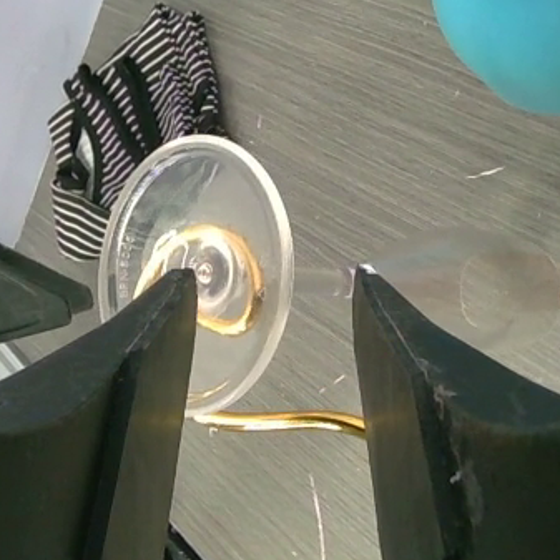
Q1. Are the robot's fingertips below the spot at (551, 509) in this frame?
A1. no

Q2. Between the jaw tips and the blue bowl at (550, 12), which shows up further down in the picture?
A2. the jaw tips

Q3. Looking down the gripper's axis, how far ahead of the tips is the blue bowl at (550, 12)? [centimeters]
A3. 9.7

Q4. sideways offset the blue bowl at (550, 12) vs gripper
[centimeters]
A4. 8.8 right

